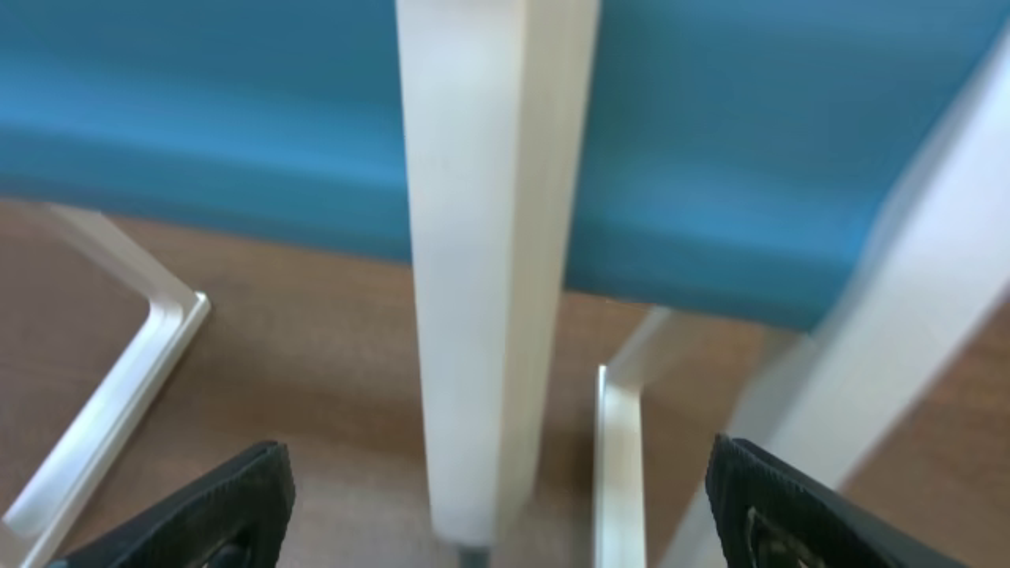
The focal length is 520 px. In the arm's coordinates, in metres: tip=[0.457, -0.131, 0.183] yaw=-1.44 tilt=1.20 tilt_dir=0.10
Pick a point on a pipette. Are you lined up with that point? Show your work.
Pipette: pixel (491, 270)
Where the gripper would land if lowered vertically: (496, 501)
Offset right in the picture ~ -0.007 m
Offset up in the picture ~ 0.019 m
Picture right, in the arm's axes = (cos(yaw), sin(yaw)) = (cos(-1.44), sin(-1.44)) = (0.130, -0.991)
Picture up, in the arm's axes = (-sin(yaw), cos(yaw)) = (0.991, 0.130)
Move = offset right * picture right + offset up * picture up = -0.007 * (0.130, -0.991) + 0.019 * (0.991, 0.130) = (0.018, 0.009) m
Target = tip + move = (0.457, -0.131) + (0.018, 0.009) = (0.475, -0.122) m
Distance to move = sqrt(0.018**2 + 0.009**2) = 0.02012 m
Lined up (within 0.02 m)? 0.02012 >= 0.02, so no
